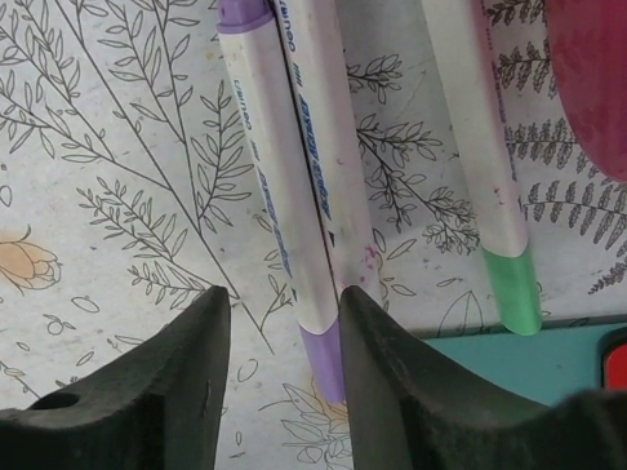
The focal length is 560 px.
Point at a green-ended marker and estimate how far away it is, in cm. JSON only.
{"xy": [476, 145], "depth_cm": 13.6}
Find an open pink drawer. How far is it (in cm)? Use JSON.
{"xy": [612, 54], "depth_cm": 10.1}
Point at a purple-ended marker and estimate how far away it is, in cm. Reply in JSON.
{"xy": [279, 171], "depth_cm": 13.9}
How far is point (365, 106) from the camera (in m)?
0.140
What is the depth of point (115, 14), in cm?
12.7
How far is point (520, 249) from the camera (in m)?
0.149
